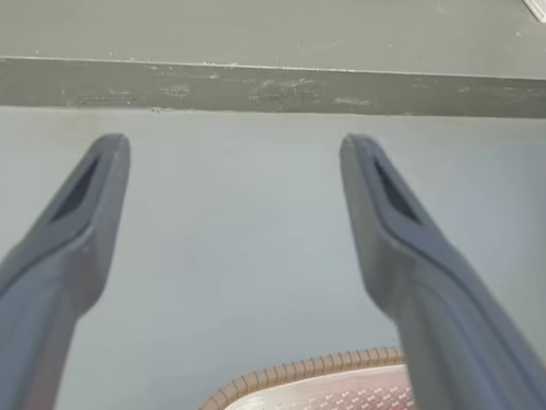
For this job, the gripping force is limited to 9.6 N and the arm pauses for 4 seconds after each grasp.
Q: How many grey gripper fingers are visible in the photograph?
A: There are two grey gripper fingers visible.
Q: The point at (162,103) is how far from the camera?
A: around 24.2 inches
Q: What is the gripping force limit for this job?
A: 9.6 N
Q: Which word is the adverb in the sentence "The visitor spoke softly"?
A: The word "softly"
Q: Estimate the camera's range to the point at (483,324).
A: around 2.9 inches
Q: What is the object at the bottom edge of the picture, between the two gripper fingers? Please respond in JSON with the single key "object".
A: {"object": "a pink and white patterned item with a ribbed brown rim"}
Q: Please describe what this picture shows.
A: The picture shows two grey gripper fingers over a smooth pale surface, with a scuffed grey-green ledge along the top and part of a pink and white item with a ribbed brown rim at the bottom.
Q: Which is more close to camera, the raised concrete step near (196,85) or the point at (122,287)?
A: the point at (122,287)
